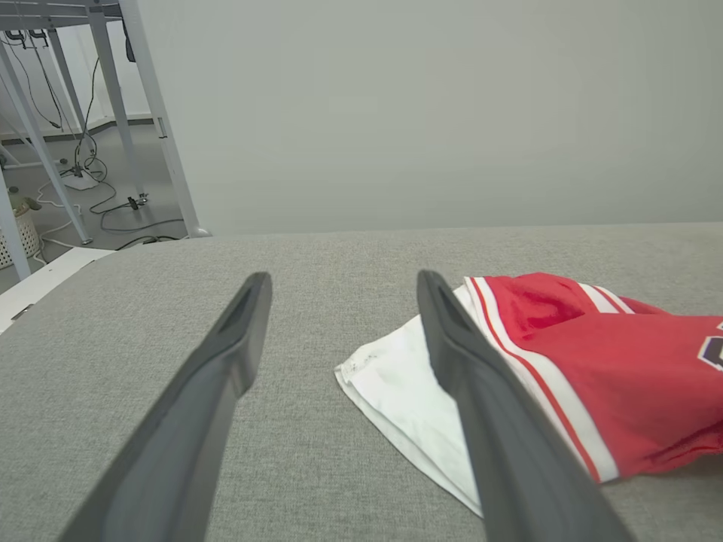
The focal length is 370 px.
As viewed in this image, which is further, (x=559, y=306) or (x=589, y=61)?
(x=589, y=61)

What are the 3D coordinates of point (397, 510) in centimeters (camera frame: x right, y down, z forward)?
(1.7, 11.6, 18.1)

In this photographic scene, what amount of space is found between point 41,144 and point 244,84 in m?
0.905

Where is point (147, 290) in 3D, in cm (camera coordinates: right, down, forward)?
(-20.4, 1.9, 33.4)

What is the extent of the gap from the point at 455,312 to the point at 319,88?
543mm

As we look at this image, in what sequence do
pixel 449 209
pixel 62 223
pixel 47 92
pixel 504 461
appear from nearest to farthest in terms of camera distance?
1. pixel 504 461
2. pixel 449 209
3. pixel 62 223
4. pixel 47 92

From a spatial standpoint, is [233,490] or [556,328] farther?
[556,328]

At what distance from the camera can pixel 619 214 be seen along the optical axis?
0.643 metres

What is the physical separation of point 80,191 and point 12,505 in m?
1.840

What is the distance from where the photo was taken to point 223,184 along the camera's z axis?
0.638m

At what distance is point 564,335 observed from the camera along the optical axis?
0.242 meters

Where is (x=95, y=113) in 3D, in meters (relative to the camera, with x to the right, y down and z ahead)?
(-1.817, -1.082, 2.287)

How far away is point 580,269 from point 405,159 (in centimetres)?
34.1

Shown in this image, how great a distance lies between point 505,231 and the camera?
0.422 meters

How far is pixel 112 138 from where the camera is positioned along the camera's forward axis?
2.273 meters

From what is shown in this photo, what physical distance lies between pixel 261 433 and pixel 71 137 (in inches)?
111.94

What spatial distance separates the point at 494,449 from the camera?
0.211 ft

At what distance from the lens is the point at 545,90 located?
1.760 ft

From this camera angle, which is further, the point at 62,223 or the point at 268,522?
the point at 62,223

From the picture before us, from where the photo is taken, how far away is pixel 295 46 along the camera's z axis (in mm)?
511

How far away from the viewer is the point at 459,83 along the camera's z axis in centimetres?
53.4

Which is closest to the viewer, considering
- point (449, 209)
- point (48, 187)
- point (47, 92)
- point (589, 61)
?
point (589, 61)

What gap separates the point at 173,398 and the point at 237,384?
0.59 inches
